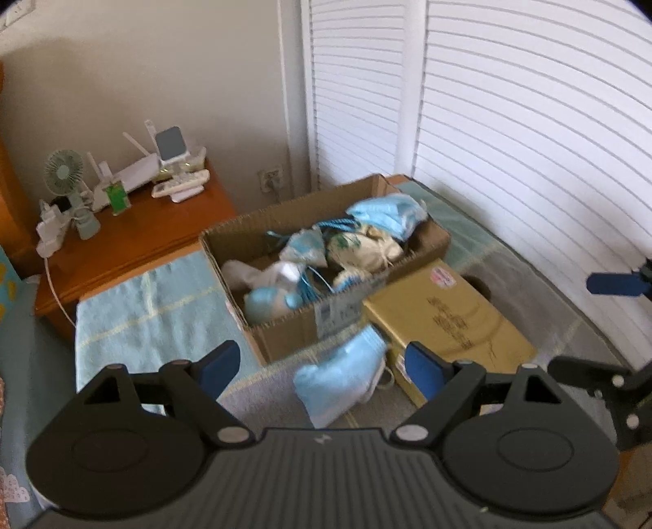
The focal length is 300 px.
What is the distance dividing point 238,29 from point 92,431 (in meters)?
0.915

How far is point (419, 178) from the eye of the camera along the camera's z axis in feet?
1.668

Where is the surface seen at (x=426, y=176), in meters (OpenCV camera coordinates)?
(0.181, -0.171, 0.492)

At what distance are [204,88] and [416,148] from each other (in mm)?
604

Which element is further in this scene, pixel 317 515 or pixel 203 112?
pixel 203 112

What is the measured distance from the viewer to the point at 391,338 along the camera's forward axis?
0.747 ft

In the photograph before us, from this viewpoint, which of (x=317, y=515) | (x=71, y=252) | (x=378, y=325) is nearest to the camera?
(x=317, y=515)

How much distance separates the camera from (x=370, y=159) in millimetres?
681

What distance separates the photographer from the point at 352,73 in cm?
58.5

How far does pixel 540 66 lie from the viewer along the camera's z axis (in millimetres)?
221

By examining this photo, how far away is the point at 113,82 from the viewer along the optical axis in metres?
0.523

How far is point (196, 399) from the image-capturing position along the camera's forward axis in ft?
0.232

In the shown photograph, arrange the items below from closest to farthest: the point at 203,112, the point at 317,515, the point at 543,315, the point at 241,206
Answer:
the point at 317,515
the point at 543,315
the point at 203,112
the point at 241,206

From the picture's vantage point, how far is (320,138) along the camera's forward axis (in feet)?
2.800

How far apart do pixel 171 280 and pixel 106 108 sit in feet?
2.026

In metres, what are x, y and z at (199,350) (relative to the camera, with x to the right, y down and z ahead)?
(-0.125, 0.078, 0.282)

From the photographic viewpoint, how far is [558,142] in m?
0.252

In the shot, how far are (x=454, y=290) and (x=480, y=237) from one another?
18.1cm

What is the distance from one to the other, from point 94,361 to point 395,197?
1.280ft

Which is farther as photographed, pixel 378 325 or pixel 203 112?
pixel 203 112

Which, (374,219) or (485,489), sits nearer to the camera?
(485,489)

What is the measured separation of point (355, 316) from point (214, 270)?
0.449 feet

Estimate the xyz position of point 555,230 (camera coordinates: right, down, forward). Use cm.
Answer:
(30.0, -5.6, 30.5)
